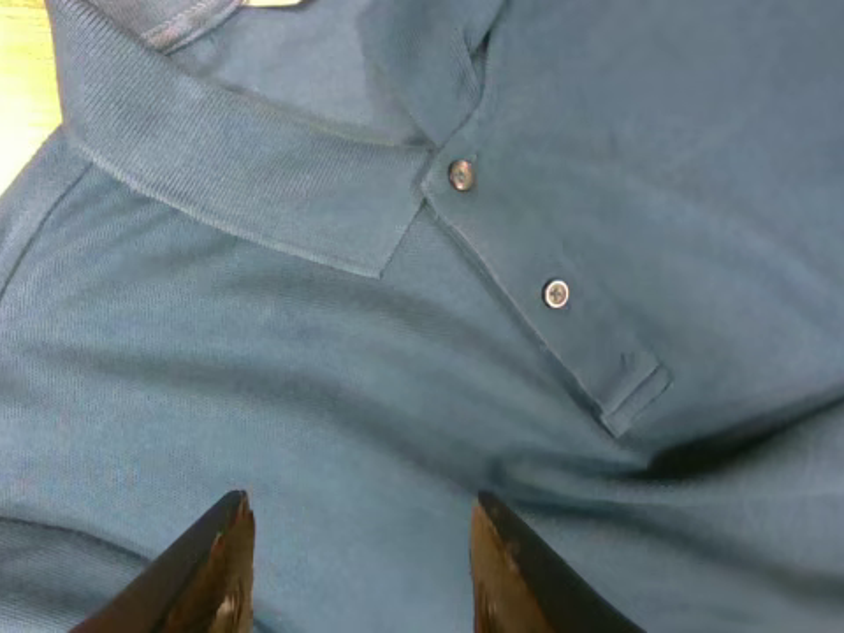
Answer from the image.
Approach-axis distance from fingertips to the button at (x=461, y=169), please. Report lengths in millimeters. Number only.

156

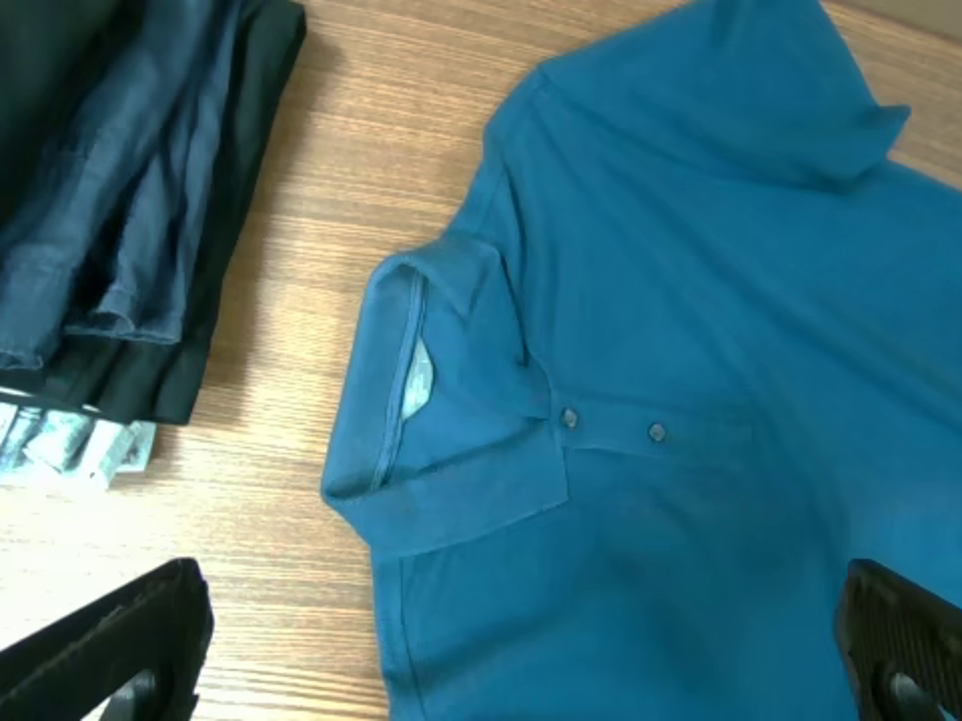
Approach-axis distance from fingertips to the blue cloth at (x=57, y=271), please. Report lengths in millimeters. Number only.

198

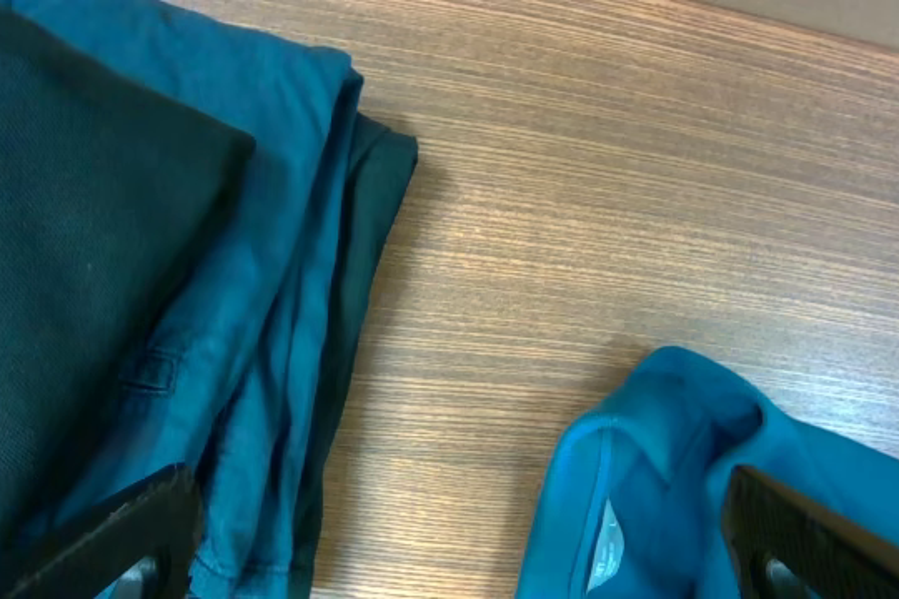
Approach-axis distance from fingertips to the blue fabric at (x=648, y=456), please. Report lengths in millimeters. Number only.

125

